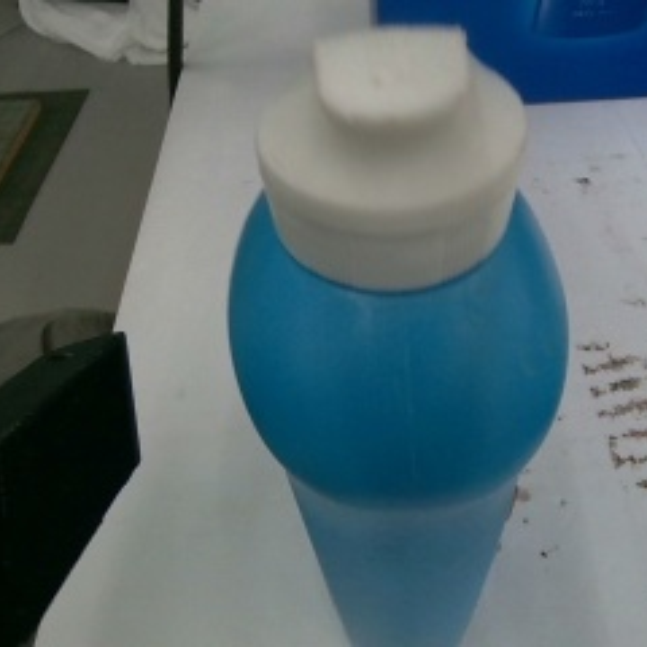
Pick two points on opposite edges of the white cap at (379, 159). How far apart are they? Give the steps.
Physical span ~ 2.9 cm
Endpoints: (257, 159), (521, 159)
Span in the image = 521 - 257 = 264 px
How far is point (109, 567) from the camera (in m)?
0.224
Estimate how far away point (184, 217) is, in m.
0.342
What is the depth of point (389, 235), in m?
0.062
